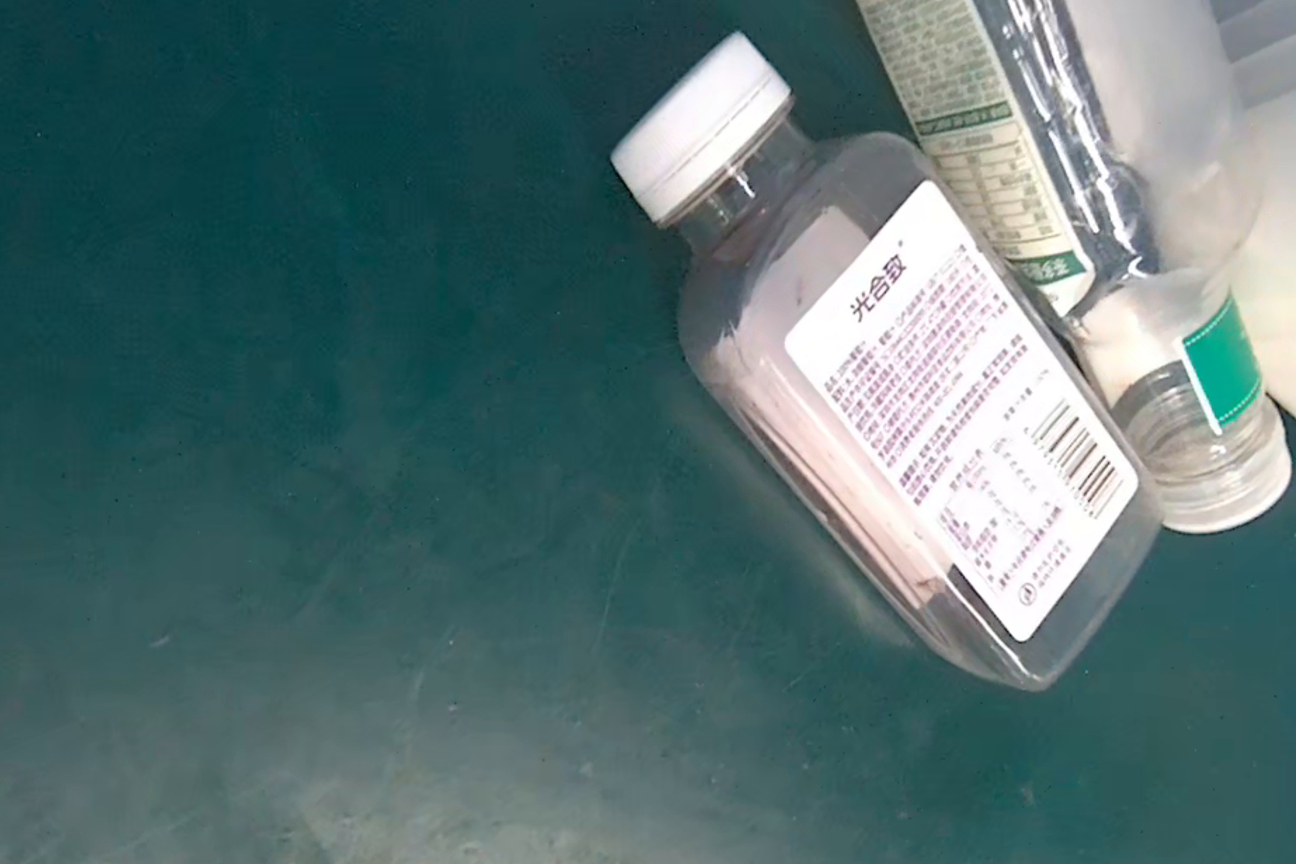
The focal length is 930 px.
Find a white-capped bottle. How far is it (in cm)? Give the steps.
Pixel: (867, 342)
Edges: (666, 97), (1107, 613)
Size in pixels = √((1107 − 666)² + (613 − 97)²) = 679 px
True size ≈ 15.5 cm
Depth = focal length × true size ÷ size in pixels = 930 × 15.5 ÷ 679 = 21.2 cm
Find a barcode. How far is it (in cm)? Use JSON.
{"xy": [1063, 430], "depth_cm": 22.5}
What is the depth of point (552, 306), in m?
0.22
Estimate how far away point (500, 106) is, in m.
0.22
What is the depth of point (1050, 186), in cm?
20.8
